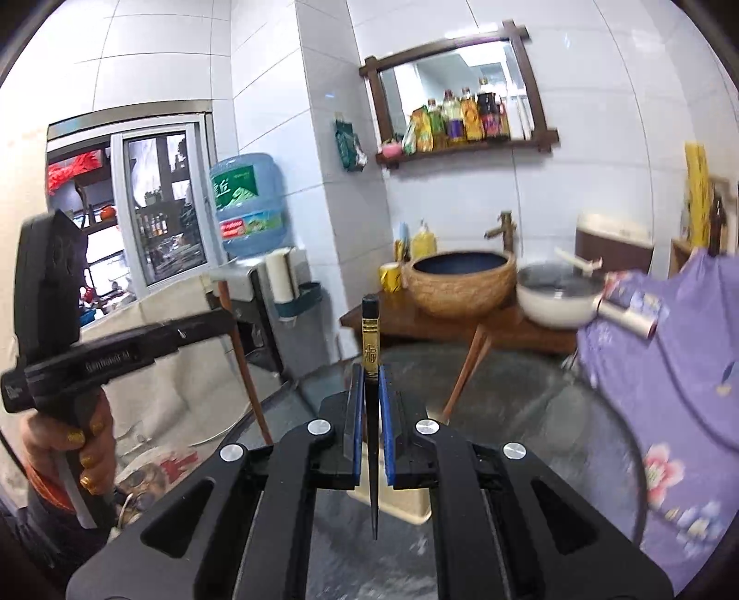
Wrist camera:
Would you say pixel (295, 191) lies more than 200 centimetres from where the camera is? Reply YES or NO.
NO

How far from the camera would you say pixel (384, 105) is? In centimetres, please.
106.3 centimetres

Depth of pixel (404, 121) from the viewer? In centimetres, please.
107.9 centimetres

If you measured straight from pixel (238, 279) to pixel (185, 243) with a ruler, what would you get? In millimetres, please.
403 millimetres

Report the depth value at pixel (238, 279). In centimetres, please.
92.3 centimetres

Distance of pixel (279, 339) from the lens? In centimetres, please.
101.9 centimetres

